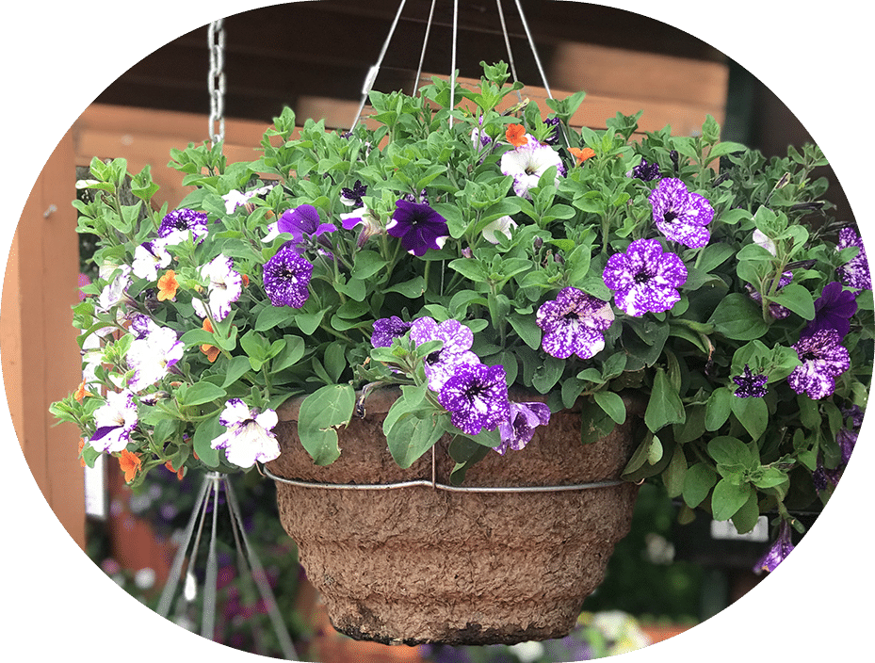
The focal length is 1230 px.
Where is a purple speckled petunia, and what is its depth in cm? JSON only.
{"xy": [574, 324], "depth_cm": 93.6}
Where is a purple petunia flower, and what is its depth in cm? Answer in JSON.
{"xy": [644, 278], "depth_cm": 93.0}
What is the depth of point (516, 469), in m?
1.011
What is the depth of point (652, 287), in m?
0.925
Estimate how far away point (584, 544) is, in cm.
106.7
